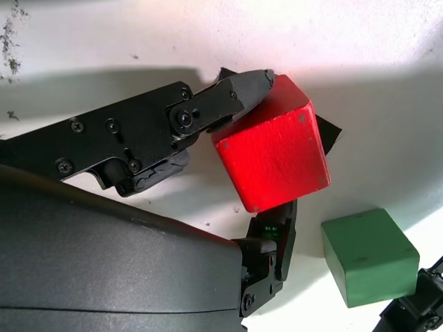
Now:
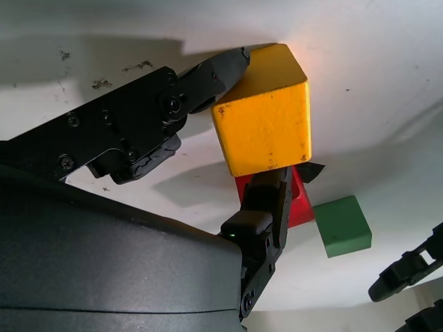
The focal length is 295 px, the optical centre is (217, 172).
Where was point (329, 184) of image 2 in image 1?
[351, 176]
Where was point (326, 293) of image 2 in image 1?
out of view
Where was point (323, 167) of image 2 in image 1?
[344, 134]
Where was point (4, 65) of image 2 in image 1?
out of view
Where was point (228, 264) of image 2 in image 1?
on the gripper
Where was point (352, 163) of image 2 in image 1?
[385, 136]
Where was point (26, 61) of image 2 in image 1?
out of view
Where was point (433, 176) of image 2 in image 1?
out of view
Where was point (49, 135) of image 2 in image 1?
on the gripper
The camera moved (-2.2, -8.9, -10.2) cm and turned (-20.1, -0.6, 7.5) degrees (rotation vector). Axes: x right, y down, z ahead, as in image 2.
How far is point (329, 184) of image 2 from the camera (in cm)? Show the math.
Same point in image 1: (351, 176)
Lens distortion: small
With the camera's turn undone = (351, 176) rotated by (20.1, 0.6, -7.5) degrees = (357, 49)
Disparity in y = 49 − 184 = -135 px
Pixels from centre = 49 − 172 = -123 px
Depth = (focal length × move down − pixels from centre × move ahead) ÷ disparity = (295 × (-8.9) − (-123) × (-10.2)) ÷ (-135) = (-2625.5 − 1254.6) ÷ (-135) = -3880.1 ÷ (-135) = 28.7 cm
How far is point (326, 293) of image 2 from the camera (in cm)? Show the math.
Same point in image 1: out of view, so can't triangulate
Depth by eye ≈ 61.9 cm
